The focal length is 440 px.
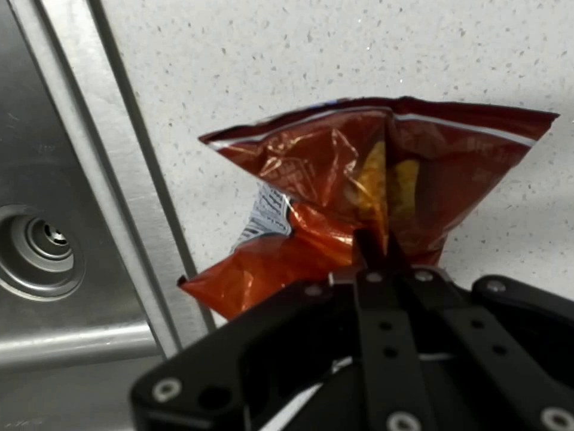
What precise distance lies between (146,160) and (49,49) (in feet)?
0.26

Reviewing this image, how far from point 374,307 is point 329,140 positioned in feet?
0.22

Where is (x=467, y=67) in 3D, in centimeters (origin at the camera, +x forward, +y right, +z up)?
(23.7, 9.9, 8.1)

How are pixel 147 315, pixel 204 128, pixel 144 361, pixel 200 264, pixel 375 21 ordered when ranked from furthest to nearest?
pixel 144 361
pixel 147 315
pixel 200 264
pixel 204 128
pixel 375 21

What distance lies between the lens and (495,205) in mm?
271

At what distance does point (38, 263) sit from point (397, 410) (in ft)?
1.74

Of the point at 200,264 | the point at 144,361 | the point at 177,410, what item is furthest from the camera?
the point at 144,361

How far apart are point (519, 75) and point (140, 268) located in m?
0.27

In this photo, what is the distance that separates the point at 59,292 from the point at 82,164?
0.912ft

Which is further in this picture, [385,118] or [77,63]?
[77,63]

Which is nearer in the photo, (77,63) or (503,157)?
(503,157)

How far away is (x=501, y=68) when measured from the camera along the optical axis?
0.24 m

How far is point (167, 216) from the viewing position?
0.935ft

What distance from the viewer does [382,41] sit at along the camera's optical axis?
23.4 cm

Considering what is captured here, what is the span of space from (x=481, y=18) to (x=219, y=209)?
185 millimetres

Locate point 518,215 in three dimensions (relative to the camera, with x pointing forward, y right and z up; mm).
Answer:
(273, 146, 0)

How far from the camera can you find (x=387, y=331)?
0.09 m

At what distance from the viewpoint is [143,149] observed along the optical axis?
268 mm

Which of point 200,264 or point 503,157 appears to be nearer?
point 503,157

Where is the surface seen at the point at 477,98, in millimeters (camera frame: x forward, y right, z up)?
(243, 107, 66)

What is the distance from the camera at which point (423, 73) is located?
23.9 centimetres

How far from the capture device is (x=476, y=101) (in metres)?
0.24

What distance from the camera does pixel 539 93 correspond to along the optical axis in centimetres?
24.0
